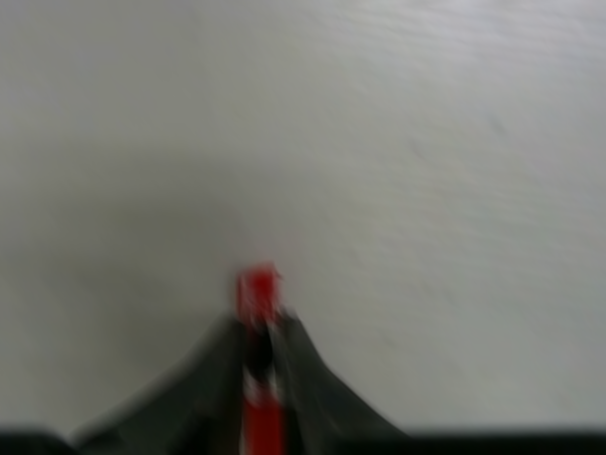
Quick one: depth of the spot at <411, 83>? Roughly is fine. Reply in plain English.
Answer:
That's 147 mm.
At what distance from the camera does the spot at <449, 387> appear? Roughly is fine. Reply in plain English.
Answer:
I'd say 162 mm.
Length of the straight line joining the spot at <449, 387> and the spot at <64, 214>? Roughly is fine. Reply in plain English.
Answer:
I get 116 mm.
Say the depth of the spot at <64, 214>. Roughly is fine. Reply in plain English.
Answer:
151 mm.
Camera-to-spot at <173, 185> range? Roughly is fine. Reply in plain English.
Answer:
Somewhere near 150 mm.
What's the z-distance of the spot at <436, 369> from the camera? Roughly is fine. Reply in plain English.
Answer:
Roughly 161 mm from the viewpoint.
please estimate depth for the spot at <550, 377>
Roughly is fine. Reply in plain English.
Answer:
I'd estimate 162 mm.
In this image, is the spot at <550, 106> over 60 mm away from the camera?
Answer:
yes
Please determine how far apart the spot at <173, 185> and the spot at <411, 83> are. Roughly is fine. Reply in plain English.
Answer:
Straight line: 66 mm.
